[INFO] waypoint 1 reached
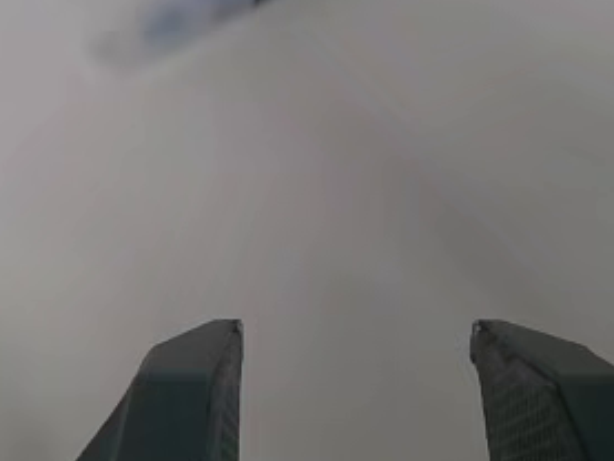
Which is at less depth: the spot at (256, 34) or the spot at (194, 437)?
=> That's the spot at (194, 437).
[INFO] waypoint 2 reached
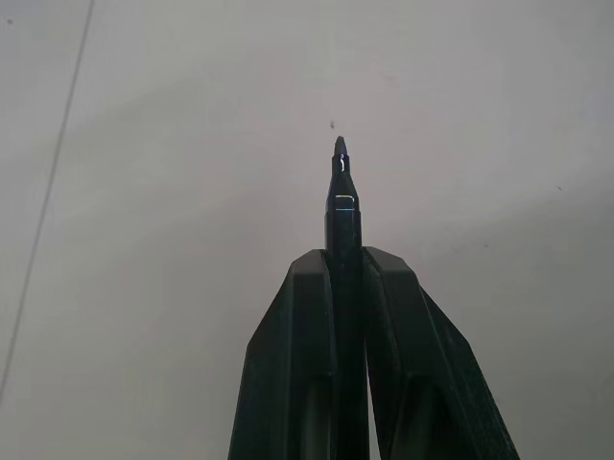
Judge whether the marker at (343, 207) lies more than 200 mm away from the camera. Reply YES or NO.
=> NO
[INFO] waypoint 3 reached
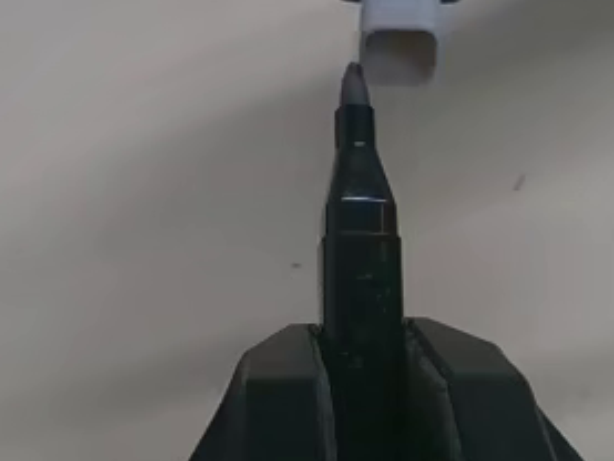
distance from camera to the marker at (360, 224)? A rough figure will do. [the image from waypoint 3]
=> About 99 mm.
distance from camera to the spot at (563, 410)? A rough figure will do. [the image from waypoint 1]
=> Close to 72 mm.
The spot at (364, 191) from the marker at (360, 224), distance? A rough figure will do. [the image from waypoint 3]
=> Straight line: 4 mm.
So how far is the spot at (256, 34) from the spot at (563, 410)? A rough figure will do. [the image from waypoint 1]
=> About 129 mm, straight-line.
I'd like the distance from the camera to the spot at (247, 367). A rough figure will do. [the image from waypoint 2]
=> Around 63 mm.
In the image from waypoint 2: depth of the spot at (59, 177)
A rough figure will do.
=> Close to 213 mm.
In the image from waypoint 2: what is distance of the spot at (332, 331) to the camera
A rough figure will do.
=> About 65 mm.
